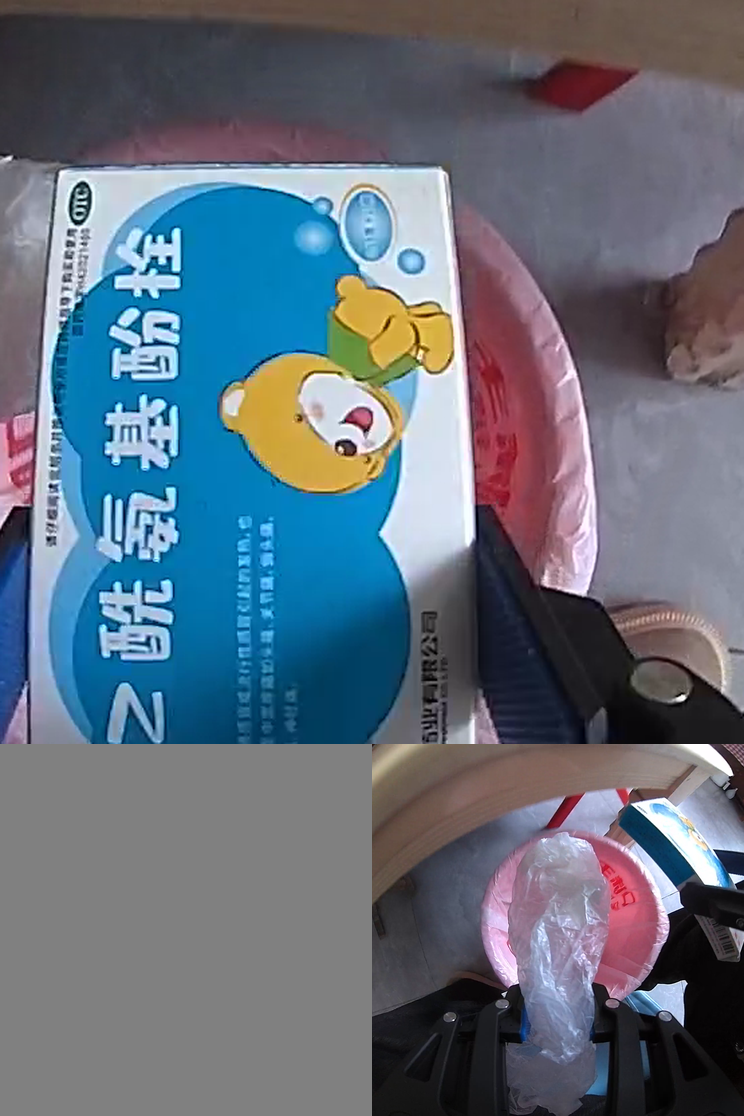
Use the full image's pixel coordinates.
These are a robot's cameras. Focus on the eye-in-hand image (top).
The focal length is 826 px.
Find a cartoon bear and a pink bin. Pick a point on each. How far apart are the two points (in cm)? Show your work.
Cartoon bear: pixel (290, 425), depth ≈ 11.2 cm
Pink bin: pixel (527, 431), depth ≈ 27.8 cm
Gap across the image ≈ 9.6 cm
Depth gap = 27.8 − 11.2 = 16.6 cm
Straight-line distance = √(gap across the image² + depth gap²) = √(9.6² + 16.6²) = 19.2 cm
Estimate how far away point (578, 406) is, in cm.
25.0
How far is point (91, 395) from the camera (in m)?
0.114
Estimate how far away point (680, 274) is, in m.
0.486
